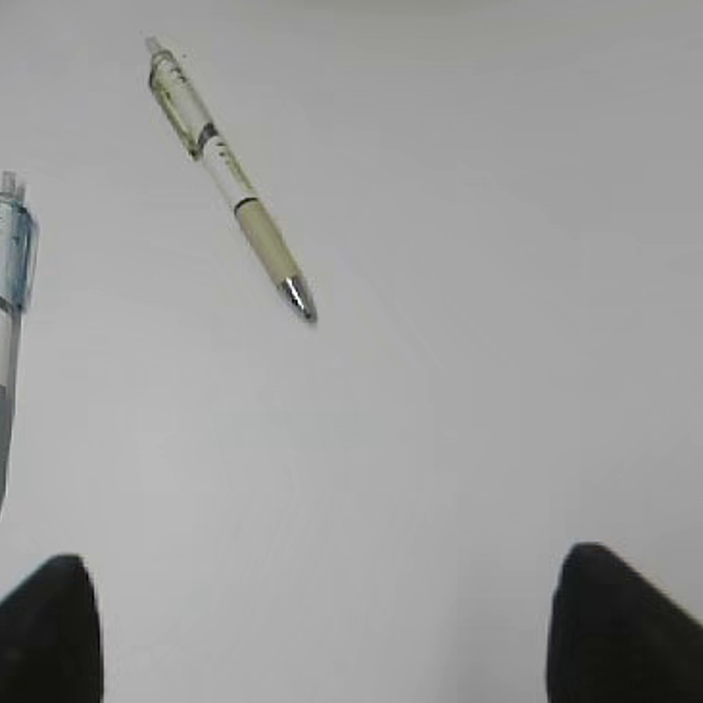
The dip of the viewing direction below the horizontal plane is 66 deg.
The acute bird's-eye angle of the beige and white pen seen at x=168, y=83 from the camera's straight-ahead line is 27 deg.
